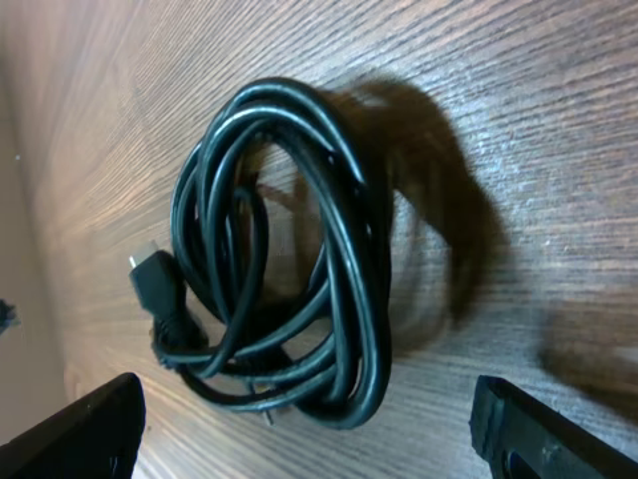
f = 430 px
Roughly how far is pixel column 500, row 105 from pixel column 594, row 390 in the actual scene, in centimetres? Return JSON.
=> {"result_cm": 6.6}
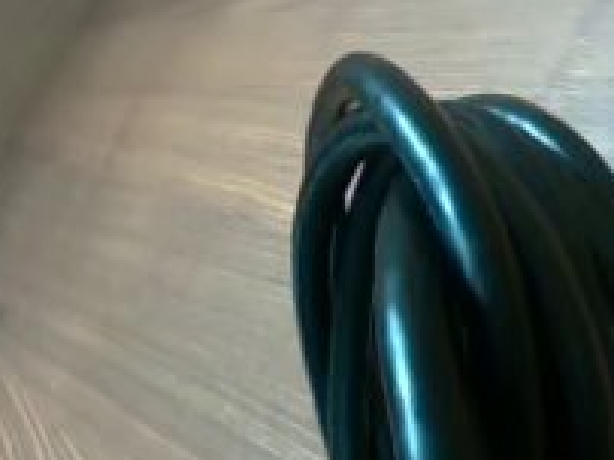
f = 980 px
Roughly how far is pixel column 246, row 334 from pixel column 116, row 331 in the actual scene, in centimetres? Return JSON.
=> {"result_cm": 11.9}
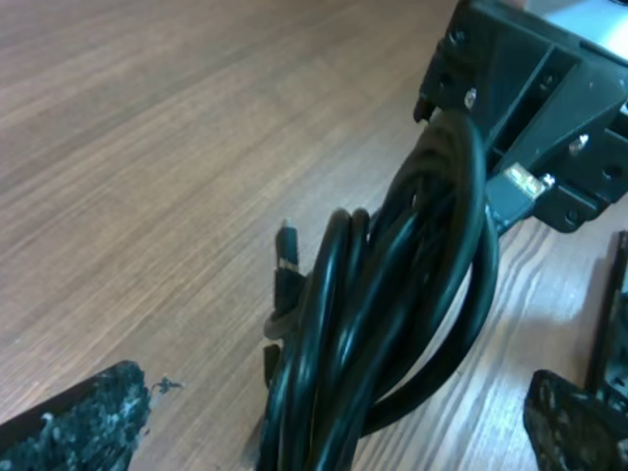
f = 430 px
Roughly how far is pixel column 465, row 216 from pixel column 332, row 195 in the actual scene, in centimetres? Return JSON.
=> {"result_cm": 33.7}
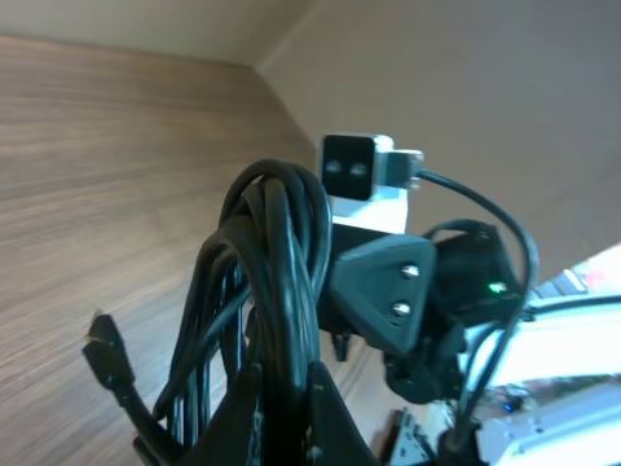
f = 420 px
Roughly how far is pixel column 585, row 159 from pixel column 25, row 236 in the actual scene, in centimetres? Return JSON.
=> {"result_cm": 91.5}
